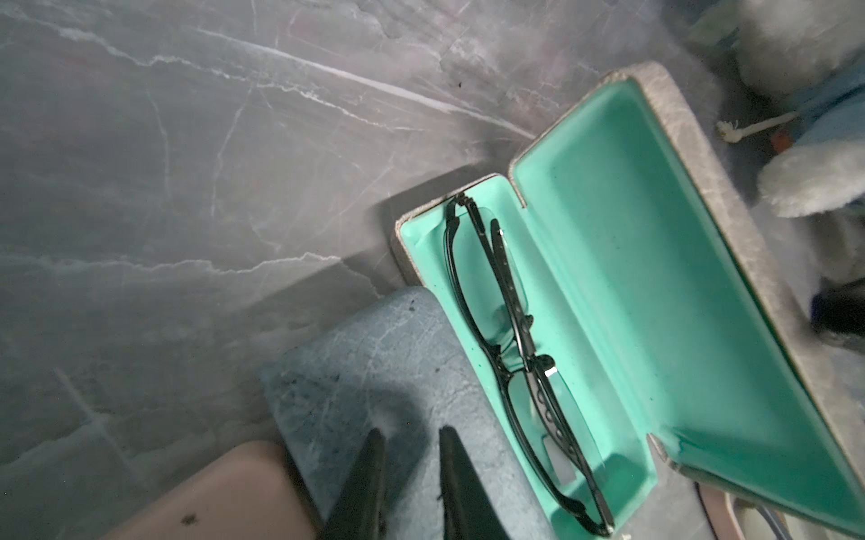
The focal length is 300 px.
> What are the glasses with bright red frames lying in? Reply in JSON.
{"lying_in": "an open case with a mint green lining", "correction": "the frames are black, not bright red"}
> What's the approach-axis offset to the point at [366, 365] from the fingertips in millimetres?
12 millimetres
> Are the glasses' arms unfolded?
No, they're folded.
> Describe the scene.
An open case with a mint green lining sits on a grey marbled surface, holding a folded pair of glasses. A blue-grey flat-topped object lies beside it, with a pinkish rounded object at the bottom edge and something white and fluffy at the top right. Two dark gripper tips reach in from the bottom.
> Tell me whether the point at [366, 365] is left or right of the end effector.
left
